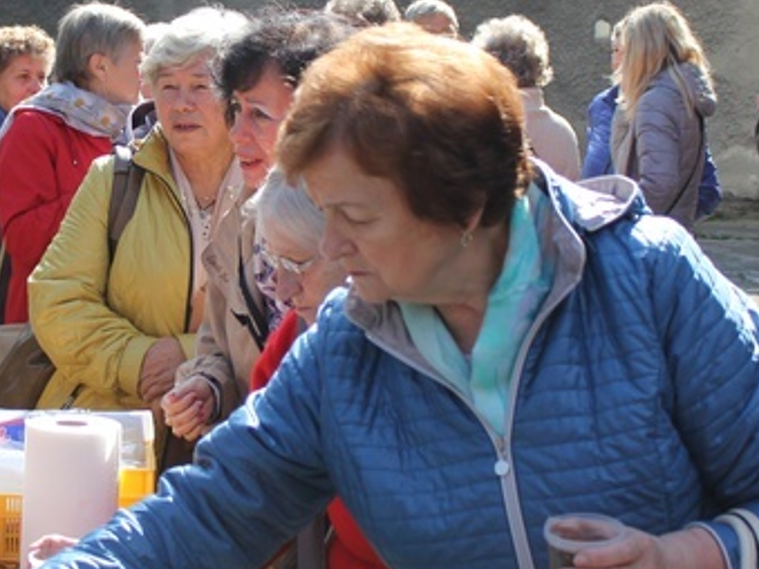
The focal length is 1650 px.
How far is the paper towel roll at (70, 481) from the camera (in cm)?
275.0
